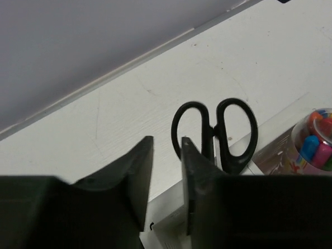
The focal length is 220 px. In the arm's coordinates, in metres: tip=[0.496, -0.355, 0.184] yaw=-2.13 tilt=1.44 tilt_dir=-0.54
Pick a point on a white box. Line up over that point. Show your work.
White box: pixel (167, 224)
Spot straight below the gripper: (186, 196)
Offset right in the picture ≈ -0.005 m
Offset up in the picture ≈ -0.046 m
Picture right, in the arm's axes = (cos(yaw), sin(yaw)) = (cos(-2.13), sin(-2.13)) = (-0.531, -0.848)
Picture up, in the arm's axes = (-sin(yaw), cos(yaw)) = (0.848, -0.531)
Move = offset right × picture right + offset up × picture up = -0.005 × (-0.531, -0.848) + (-0.046) × (0.848, -0.531) = (-0.036, 0.029) m
New position = tip + move = (0.496, -0.355) + (-0.036, 0.029) = (0.460, -0.326) m
Length of the move = √((-0.036)² + 0.029²) = 0.046 m
Lined up to begin with (within 0.02 m)? 0.046 ≥ 0.02, so no
